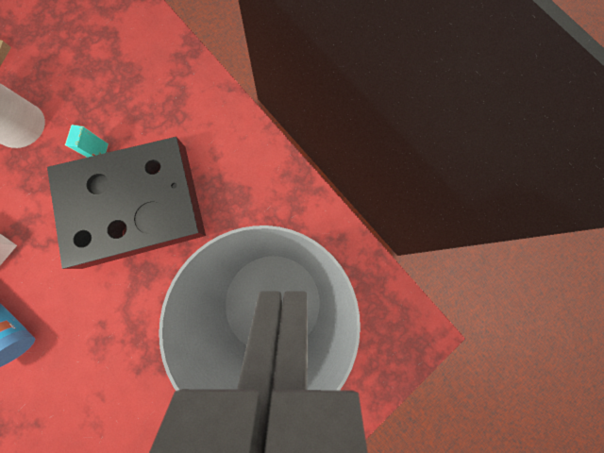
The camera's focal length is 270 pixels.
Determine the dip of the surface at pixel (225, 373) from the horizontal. Roughly 84 degrees.
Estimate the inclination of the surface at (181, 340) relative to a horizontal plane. Roughly 87 degrees.
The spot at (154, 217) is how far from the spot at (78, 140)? Roughly 167 mm.
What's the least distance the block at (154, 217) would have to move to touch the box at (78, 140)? Roughly 8 mm.
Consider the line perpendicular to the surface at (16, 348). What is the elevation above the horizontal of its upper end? Roughly 0 degrees.
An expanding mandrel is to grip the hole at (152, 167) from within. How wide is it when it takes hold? Roughly 26 mm.
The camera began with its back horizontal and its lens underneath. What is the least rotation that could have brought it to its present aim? Roughly 9 degrees.
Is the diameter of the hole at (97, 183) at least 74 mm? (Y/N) N.
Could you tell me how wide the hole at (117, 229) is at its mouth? Roughly 31 mm.
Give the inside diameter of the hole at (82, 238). Roughly 28 mm.
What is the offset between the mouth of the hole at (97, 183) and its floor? Roughly 10 mm.
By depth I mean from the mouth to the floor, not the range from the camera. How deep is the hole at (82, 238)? Roughly 23 mm.
